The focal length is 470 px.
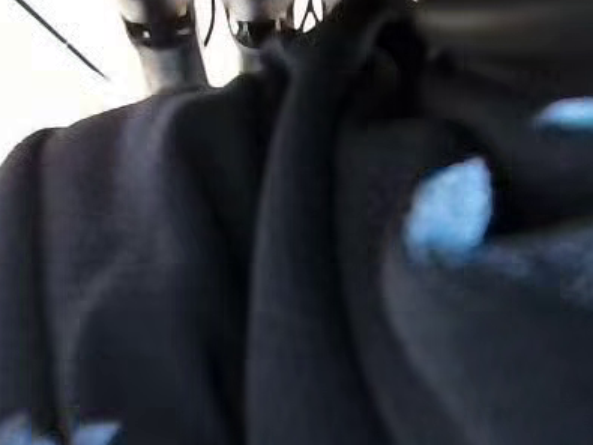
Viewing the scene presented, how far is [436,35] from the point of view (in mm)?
65

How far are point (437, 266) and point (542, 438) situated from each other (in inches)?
0.81

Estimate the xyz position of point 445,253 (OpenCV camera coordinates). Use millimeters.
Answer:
(17, 4, 56)

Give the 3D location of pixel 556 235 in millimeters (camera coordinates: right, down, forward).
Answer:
(29, 2, 55)

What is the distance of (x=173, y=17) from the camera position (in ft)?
0.346

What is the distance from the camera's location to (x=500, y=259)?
0.179 feet

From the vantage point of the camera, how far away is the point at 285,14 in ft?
0.354

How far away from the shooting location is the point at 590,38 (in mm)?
57

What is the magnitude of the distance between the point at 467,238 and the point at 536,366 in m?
0.016

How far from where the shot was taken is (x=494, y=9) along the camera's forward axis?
5.9 centimetres

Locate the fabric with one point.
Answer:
(287, 360)

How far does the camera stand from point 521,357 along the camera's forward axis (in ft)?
0.167

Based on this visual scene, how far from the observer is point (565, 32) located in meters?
0.057
